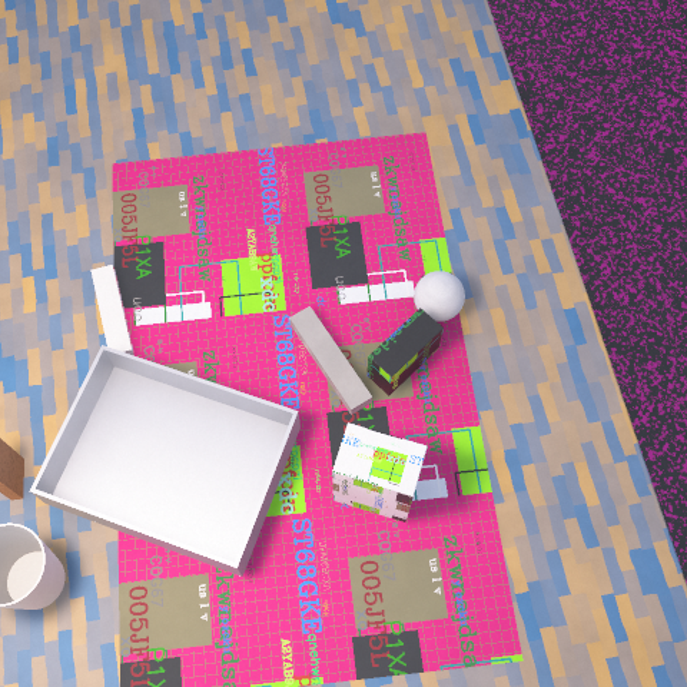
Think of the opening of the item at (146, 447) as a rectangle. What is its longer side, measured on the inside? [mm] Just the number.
217
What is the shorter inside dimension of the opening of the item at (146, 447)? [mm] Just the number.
161
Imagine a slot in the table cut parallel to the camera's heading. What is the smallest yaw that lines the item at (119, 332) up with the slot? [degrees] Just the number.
17
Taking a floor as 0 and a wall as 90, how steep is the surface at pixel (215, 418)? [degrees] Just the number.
0
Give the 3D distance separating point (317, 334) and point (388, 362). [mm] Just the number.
101
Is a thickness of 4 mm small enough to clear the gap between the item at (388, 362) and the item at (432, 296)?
yes
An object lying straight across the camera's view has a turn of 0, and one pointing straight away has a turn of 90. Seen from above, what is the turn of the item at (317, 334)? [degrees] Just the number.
58
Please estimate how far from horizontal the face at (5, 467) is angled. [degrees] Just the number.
90
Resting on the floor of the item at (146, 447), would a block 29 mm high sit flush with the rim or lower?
yes
